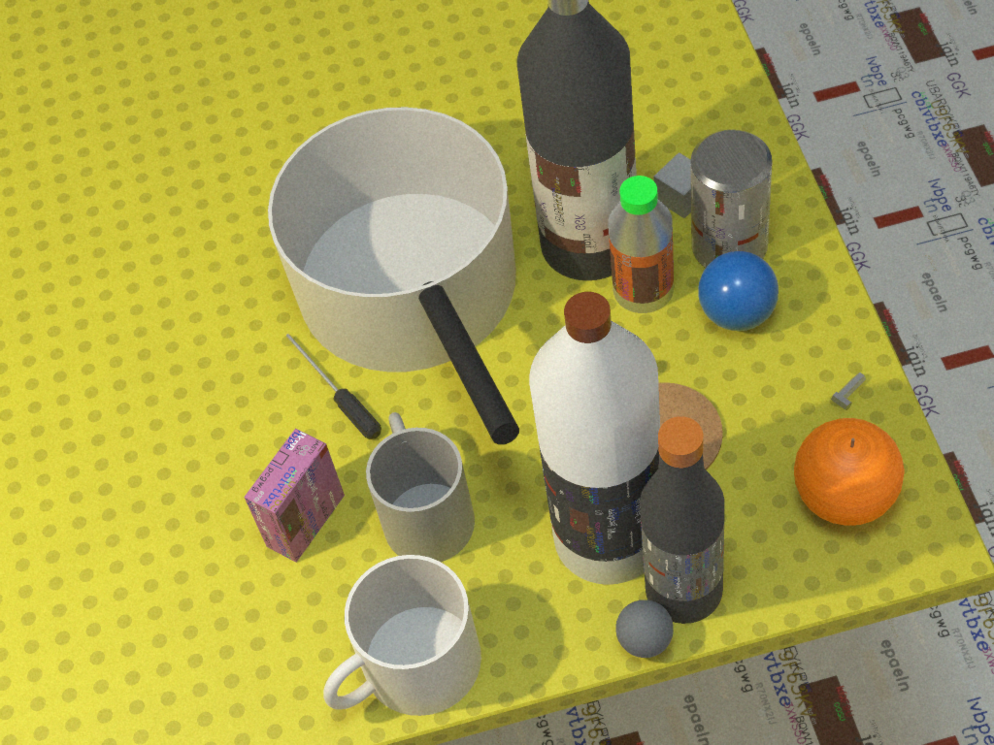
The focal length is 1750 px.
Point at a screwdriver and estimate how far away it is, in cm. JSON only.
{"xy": [348, 404], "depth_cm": 146.2}
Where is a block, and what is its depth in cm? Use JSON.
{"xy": [676, 185], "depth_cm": 152.9}
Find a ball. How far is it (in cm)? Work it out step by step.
Location: (645, 629)
Opposite edges: (624, 608), (664, 648)
Size in the image = sqrt((664 - 624)^2 + (648 - 608)^2) = 57 px
Real size: about 4.2 cm
Depth = focal length * real size / size in the image = 1750 * 4.2 / 57 = 128.9 cm
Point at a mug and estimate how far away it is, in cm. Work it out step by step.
Location: (409, 631)
Opposite edges: (399, 712), (411, 555)
Size in the image = sqrt((411 - 399)^2 + (712 - 555)^2) = 157 px
Real size: about 11.9 cm
Depth = focal length * real size / size in the image = 1750 * 11.9 / 157 = 132.6 cm
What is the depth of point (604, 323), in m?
1.12
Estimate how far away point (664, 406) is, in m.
1.44
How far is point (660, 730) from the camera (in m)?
2.09
